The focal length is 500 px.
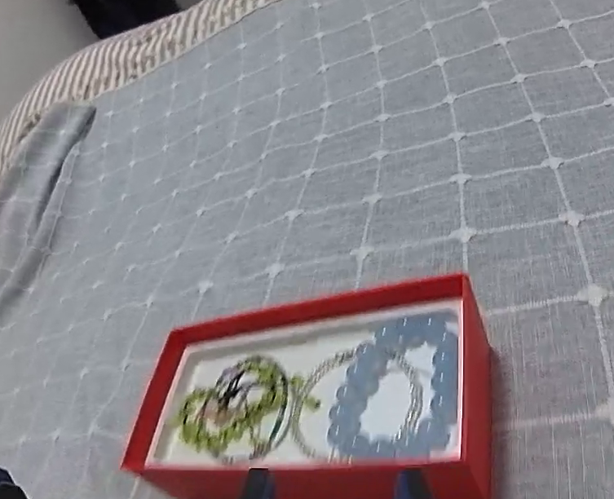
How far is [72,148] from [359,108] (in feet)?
1.99

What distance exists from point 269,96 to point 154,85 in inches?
12.20

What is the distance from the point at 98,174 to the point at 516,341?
2.581ft

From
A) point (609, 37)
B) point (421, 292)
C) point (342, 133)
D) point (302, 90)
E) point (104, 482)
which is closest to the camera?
point (421, 292)

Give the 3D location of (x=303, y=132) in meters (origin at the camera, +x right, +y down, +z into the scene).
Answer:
(-0.005, -0.136, 0.571)

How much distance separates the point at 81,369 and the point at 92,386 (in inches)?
1.69

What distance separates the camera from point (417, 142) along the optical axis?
0.45m

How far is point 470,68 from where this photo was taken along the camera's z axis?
48.0 cm

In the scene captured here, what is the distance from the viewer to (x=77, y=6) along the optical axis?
227.8 cm

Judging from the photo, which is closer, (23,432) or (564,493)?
(564,493)

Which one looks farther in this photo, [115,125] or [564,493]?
[115,125]

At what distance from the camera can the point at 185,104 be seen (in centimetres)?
79.3

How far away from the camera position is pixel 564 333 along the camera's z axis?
0.752ft

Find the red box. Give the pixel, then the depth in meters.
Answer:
[191, 487], 0.227 meters

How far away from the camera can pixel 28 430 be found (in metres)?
0.43

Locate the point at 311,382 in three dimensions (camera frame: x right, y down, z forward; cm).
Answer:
(0.2, 6.5, 23.7)

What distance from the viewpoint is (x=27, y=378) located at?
0.51 m

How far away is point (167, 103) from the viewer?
82.1 cm
